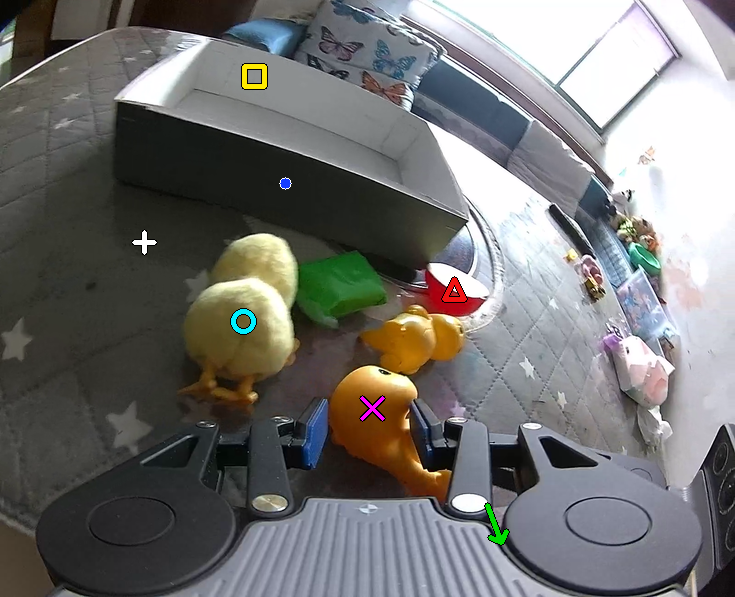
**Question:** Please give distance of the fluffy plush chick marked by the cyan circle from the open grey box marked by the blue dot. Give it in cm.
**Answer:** 12.4 cm

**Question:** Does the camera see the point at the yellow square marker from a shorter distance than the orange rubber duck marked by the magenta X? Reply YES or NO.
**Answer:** NO

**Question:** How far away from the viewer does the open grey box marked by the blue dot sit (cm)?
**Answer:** 21.3 cm

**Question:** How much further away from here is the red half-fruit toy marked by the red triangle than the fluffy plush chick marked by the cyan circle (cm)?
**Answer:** 13.6 cm

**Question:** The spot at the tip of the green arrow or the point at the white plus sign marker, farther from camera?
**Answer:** The point at the white plus sign marker

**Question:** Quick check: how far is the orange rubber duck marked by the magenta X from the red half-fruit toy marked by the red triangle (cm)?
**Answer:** 14.9 cm

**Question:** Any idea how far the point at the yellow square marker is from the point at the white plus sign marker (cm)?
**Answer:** 23.9 cm

